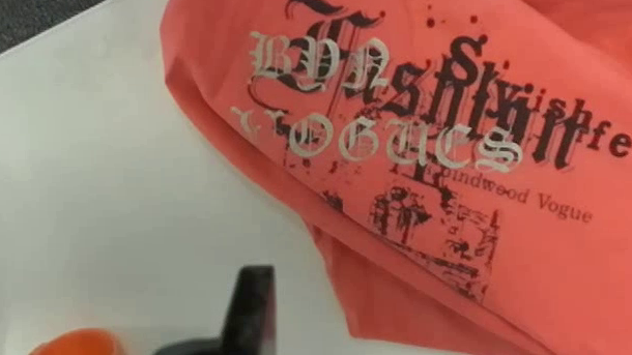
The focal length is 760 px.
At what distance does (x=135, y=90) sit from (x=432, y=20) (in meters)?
0.190

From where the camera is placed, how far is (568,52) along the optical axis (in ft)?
1.348

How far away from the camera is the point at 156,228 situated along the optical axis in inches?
20.04

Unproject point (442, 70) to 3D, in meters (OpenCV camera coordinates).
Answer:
(0.071, -0.059, 0.424)

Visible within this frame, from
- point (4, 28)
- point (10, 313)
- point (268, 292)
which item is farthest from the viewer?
point (4, 28)

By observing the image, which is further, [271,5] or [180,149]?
[180,149]

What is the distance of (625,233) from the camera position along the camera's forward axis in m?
0.411

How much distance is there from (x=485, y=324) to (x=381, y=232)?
8.2cm

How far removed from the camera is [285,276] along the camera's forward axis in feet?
1.677

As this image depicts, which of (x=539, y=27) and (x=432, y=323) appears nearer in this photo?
(x=539, y=27)

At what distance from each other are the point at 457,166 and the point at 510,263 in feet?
0.205

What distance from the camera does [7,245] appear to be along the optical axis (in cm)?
52.3

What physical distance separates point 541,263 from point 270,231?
175 millimetres

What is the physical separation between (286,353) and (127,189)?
6.20 inches

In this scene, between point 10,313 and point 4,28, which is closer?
point 10,313

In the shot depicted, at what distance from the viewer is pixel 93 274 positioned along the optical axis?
526mm

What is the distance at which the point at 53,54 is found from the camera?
1.568ft

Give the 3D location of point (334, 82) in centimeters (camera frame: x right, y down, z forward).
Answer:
(1.0, -5.4, 42.9)

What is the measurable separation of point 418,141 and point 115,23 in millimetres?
198

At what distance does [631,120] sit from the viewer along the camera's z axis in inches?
16.13

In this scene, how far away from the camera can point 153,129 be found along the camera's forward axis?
487 millimetres

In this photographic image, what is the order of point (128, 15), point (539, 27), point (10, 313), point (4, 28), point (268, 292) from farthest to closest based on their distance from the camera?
point (4, 28), point (10, 313), point (128, 15), point (539, 27), point (268, 292)

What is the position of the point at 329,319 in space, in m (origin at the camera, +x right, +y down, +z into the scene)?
(0.010, 0.097, 0.518)
